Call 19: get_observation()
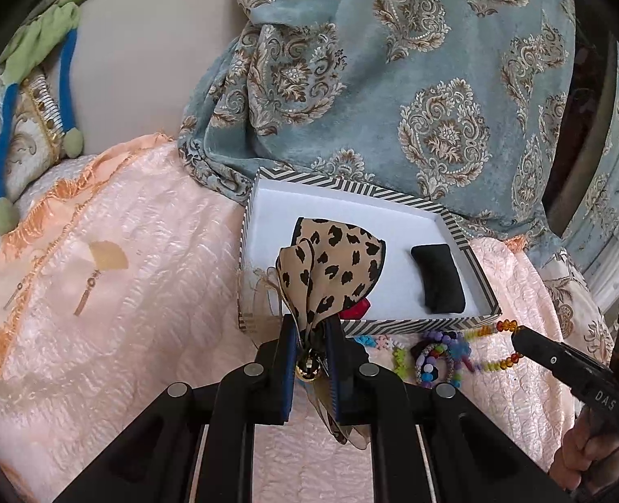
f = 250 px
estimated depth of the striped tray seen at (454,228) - 15 in
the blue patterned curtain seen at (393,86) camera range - 14 in
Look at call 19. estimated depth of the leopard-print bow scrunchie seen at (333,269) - 5 in
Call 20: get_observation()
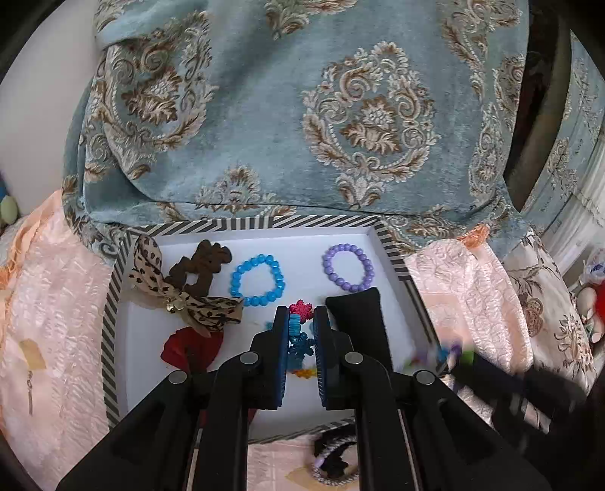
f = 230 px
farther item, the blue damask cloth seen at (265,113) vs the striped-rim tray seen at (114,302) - The blue damask cloth
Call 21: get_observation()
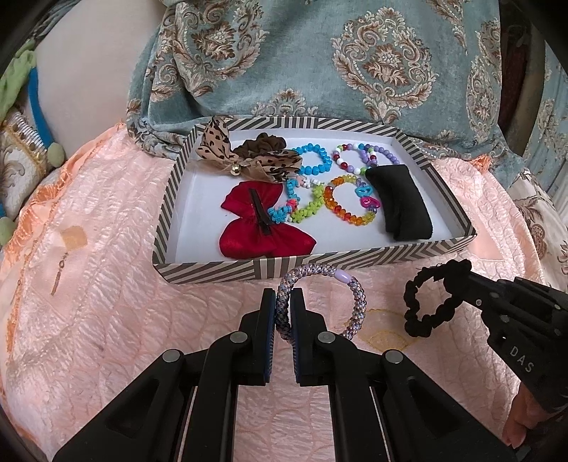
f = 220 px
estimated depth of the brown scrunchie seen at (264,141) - 10 in
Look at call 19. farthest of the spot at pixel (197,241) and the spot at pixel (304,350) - The spot at pixel (197,241)
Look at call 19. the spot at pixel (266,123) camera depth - 14 in
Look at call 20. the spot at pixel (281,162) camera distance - 11 in
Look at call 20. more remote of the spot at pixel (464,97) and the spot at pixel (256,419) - The spot at pixel (464,97)
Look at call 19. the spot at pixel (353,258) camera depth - 5 in
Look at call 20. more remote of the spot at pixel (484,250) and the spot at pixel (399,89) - The spot at pixel (484,250)
